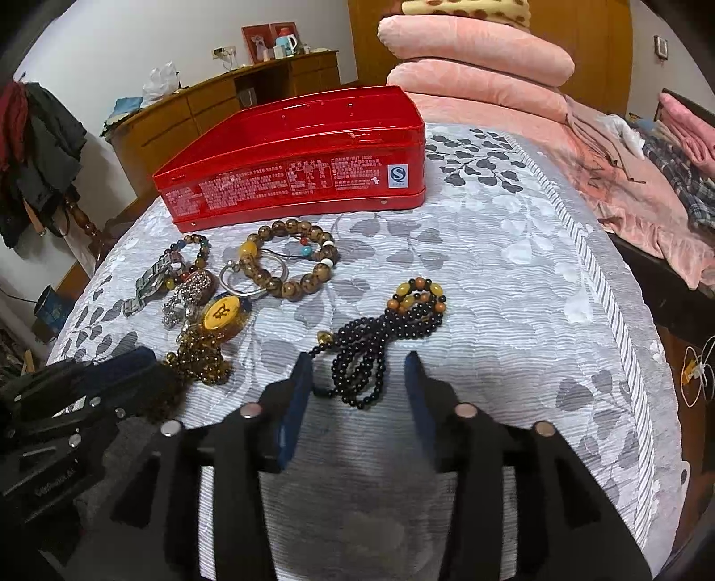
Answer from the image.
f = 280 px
1. How long would a straight line from the surface at (247,379) to the surface at (569,172) be?
802 mm.
2. How far is the surface at (221,231) from where the picture was taken?
224 mm.
3. Is the distance from the camera to the surface at (569,172) smaller than the distance from the camera to the surface at (247,379)?
No.
4. How big is the depth gap between the surface at (491,81) and the surface at (525,322)?
447 mm.
5. Which one's nearer, the surface at (396,88) or the surface at (235,315)?
The surface at (235,315).
6. how far the surface at (525,322) from the surface at (396,88)
335 mm.
